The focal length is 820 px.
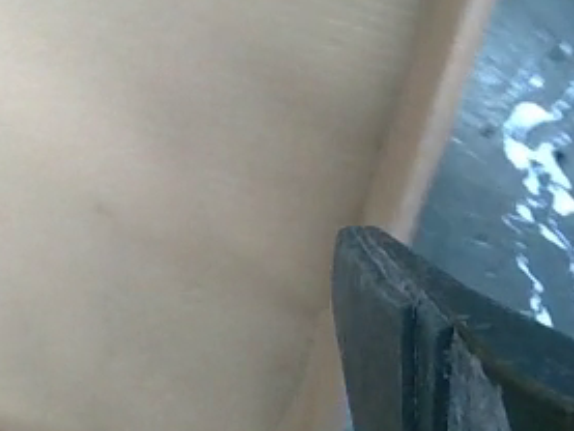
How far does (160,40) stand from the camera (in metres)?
0.22

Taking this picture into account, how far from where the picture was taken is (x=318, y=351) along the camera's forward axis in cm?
22.7

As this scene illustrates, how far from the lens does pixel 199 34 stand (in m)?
0.22

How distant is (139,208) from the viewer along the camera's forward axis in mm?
229

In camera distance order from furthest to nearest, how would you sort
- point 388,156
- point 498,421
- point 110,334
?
1. point 110,334
2. point 388,156
3. point 498,421

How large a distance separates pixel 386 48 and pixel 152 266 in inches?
3.49

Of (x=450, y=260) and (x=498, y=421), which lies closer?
(x=498, y=421)

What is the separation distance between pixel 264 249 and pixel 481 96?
72 millimetres

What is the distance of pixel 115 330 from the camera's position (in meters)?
0.24

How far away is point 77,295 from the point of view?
23.5 centimetres

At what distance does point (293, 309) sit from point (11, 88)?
10.2 cm

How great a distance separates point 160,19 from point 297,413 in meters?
0.11

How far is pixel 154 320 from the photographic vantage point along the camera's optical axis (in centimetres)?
23.5

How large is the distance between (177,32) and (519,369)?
0.16 metres

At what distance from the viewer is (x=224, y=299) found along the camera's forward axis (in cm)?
23.3

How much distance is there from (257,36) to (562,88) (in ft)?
0.27

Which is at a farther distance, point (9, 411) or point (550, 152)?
point (9, 411)

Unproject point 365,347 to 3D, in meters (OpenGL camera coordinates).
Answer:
(0.012, -0.020, -0.129)

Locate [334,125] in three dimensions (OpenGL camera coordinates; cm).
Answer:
(1.2, 2.5, -22.3)

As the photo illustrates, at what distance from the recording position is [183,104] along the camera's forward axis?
0.22m

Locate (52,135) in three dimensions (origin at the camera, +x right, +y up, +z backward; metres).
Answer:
(-0.067, 0.023, -0.226)

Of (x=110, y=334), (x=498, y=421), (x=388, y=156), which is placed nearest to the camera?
(x=498, y=421)
